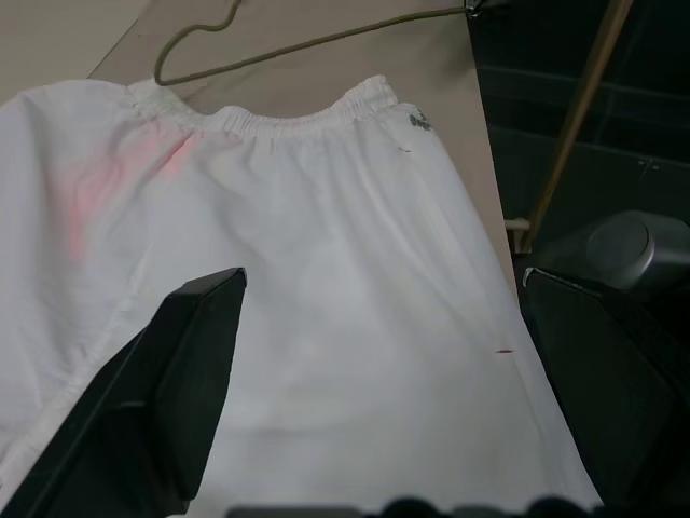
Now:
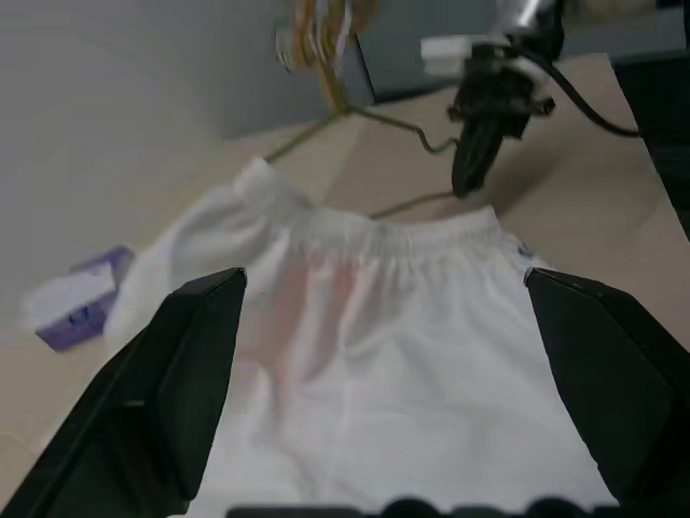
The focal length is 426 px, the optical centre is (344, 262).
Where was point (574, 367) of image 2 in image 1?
on the gripper
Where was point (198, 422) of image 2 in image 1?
on the gripper
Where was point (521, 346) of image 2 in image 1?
[297, 196]
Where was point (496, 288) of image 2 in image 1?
[284, 137]
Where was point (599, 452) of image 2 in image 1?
on the gripper
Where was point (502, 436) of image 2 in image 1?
[259, 286]
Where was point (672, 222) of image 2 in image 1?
[468, 87]
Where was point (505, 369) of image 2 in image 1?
[276, 219]
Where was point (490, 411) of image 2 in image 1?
[251, 261]
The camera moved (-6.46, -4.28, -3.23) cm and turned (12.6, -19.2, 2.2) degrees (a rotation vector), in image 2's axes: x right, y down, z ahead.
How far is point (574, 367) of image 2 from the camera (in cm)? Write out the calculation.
In image 1: it moves with the camera, so can't triangulate
Depth ≈ 8.4 cm
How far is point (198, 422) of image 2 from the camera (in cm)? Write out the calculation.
In image 1: it moves with the camera, so can't triangulate
Depth ≈ 7.3 cm
